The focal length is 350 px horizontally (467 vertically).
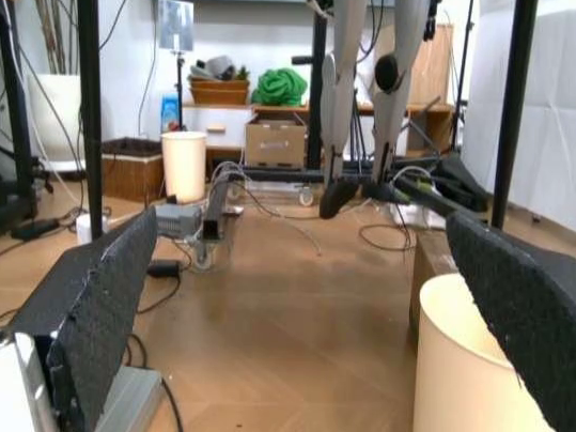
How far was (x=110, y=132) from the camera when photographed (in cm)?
245.5

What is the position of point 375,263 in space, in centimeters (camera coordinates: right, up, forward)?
(32.7, -13.3, 131.5)

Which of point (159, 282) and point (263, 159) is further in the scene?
point (263, 159)

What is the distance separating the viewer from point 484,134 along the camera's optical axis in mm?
2073

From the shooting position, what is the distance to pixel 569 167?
5.007 ft

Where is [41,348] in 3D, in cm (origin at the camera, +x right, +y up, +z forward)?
(-4.8, -1.9, 6.4)

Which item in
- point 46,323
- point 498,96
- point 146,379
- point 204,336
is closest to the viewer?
point 46,323

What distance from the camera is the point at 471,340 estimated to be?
1.967 ft

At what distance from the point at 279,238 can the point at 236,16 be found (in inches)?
58.60

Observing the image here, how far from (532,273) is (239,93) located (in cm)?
221.6

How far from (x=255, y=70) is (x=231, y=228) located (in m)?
1.251

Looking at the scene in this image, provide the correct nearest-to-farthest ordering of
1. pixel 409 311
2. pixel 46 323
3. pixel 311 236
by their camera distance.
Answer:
pixel 46 323, pixel 409 311, pixel 311 236

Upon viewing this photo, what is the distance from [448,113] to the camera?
2.358m

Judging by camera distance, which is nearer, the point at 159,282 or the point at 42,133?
the point at 159,282

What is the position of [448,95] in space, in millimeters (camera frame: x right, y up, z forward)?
(1096, 617, 2425)

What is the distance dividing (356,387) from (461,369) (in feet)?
1.187

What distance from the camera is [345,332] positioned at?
3.083 feet

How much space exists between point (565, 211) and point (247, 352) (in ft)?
4.855

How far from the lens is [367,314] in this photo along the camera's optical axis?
1.015 metres

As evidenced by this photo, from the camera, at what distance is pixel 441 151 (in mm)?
2381

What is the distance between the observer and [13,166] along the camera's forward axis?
163.4 cm

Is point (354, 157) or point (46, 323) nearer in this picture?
point (46, 323)

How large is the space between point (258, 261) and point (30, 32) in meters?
2.271
